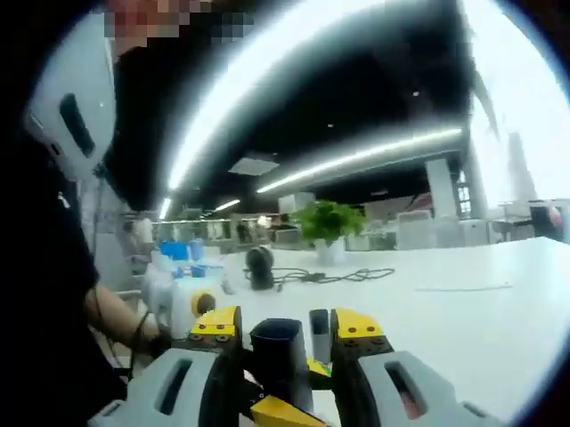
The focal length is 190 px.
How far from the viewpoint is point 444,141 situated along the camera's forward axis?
297.2 cm

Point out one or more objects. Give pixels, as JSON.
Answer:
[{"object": "counter", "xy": [463, 310]}]

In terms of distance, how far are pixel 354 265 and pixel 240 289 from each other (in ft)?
1.63

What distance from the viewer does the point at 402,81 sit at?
1667 millimetres

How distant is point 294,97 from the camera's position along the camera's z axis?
84.31 inches

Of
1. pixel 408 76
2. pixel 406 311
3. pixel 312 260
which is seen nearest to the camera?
pixel 406 311

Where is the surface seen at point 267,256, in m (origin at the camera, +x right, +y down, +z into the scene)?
(-0.081, 0.118, 0.588)

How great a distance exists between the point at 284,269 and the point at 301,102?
2333 millimetres

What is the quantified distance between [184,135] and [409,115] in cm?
376.4

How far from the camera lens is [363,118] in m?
2.61

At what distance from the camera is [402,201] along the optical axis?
4.49m

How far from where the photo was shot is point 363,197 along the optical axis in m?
4.93

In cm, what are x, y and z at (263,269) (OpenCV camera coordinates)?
(-9.5, 16.0, 57.9)

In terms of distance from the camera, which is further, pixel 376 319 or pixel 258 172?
pixel 258 172

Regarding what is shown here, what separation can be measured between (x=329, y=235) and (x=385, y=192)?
458.6 cm

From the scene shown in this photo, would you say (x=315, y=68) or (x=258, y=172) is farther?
(x=258, y=172)

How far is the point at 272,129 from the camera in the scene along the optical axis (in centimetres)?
284.2

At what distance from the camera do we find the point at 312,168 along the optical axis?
13.996ft
